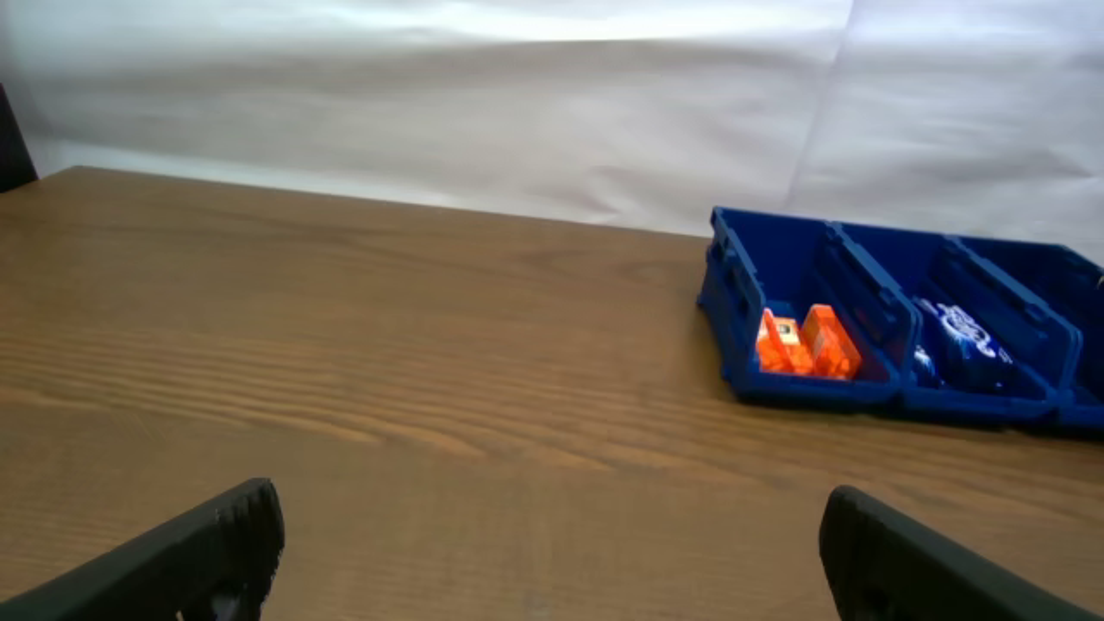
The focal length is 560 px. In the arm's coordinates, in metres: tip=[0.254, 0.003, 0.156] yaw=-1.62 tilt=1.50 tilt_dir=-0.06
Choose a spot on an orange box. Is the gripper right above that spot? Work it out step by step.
Orange box: pixel (837, 361)
Where the gripper would land: below the picture
Gap right in the picture ≈ 0.195 m
Gap up in the picture ≈ 0.249 m
Picture right, in the arm's axes = (cos(yaw), sin(yaw)) = (cos(-1.62), sin(-1.62)) = (-0.049, -0.999)
Picture up, in the arm's axes = (-sin(yaw), cos(yaw)) = (0.999, -0.049)
Move = gap right * picture right + gap up * picture up = 0.195 * (-0.049, -0.999) + 0.249 * (0.999, -0.049) = (0.239, -0.207) m
Goal = tip + move = (0.254, 0.003) + (0.239, -0.207) = (0.493, -0.204) m
Distance to move = sqrt(0.239^2 + (-0.207)^2) = 0.316 m
Lined up (within 0.02 m)? 0.316 >= 0.02, so no
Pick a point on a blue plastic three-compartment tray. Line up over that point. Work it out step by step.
Blue plastic three-compartment tray: pixel (787, 264)
Where the gripper would land: below the picture
Gap right in the picture ≈ 0.198 m
Gap up in the picture ≈ 0.374 m
Picture right, in the arm's axes = (cos(yaw), sin(yaw)) = (cos(-1.62), sin(-1.62)) = (-0.049, -0.999)
Picture up, in the arm's axes = (-sin(yaw), cos(yaw)) = (0.999, -0.049)
Move = gap right * picture right + gap up * picture up = 0.198 * (-0.049, -0.999) + 0.374 * (0.999, -0.049) = (0.364, -0.216) m
Goal = tip + move = (0.254, 0.003) + (0.364, -0.216) = (0.618, -0.213) m
Distance to move = sqrt(0.364^2 + (-0.216)^2) = 0.423 m
Lined up before the move (within 0.02 m)? 0.423 >= 0.02, so no
